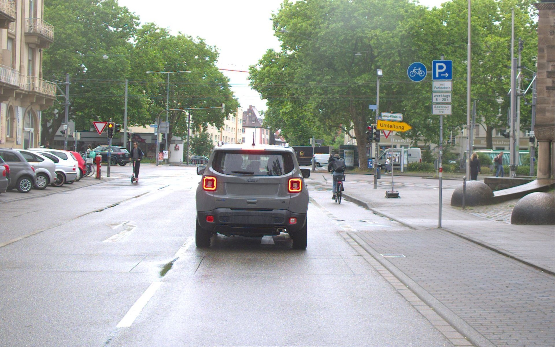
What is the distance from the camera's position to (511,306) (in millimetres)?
10054

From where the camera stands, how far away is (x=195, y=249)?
15.1 m

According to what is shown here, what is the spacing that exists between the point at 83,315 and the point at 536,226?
569 inches

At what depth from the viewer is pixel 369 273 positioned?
12634 mm

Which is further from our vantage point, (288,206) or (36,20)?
(36,20)

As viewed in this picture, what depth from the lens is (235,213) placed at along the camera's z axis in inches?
591

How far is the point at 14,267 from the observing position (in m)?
12.8

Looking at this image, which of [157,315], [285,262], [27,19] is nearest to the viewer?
[157,315]

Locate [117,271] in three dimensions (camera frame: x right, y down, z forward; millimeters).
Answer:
(-1971, 1256, 12364)

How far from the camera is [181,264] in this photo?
43.5 ft

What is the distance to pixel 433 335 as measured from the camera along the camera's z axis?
27.5ft

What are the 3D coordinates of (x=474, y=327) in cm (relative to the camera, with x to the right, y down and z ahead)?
(174, 137, 867)

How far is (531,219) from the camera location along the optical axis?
72.6ft

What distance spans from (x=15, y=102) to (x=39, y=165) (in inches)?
853

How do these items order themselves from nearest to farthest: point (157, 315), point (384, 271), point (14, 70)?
point (157, 315), point (384, 271), point (14, 70)

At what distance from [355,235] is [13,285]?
29.1ft

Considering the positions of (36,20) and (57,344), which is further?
(36,20)

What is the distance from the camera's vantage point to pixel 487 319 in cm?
924

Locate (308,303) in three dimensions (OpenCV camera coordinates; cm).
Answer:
(33, 135, 1006)

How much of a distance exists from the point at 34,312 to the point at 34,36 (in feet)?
173

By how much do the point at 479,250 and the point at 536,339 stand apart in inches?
319

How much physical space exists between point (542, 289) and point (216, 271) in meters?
4.05

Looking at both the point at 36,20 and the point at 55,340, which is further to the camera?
the point at 36,20
